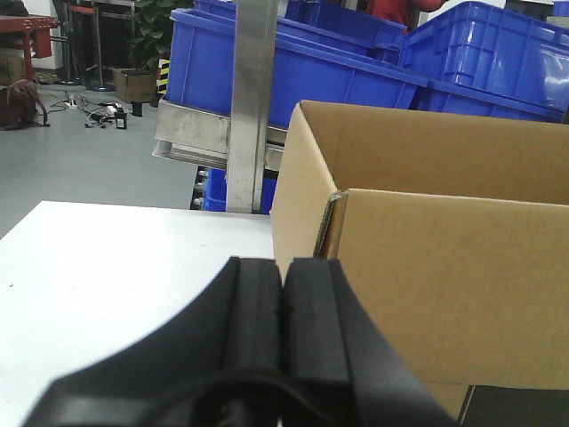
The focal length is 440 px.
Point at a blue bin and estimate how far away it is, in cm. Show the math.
Location: (441, 97)
Opposite edges: (418, 94), (539, 106)
Span in pixels = √((539 - 418)² + (106 - 94)²) = 122 px
Real span ≈ 22.6 cm
Distance = focal length × real span / span in pixels = 440 × 22.6 / 122 = 81.5 cm
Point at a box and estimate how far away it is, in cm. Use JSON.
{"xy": [439, 209], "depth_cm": 26.0}
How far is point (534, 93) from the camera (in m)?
0.852
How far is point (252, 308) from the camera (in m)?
0.087
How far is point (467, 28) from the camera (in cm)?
79.8
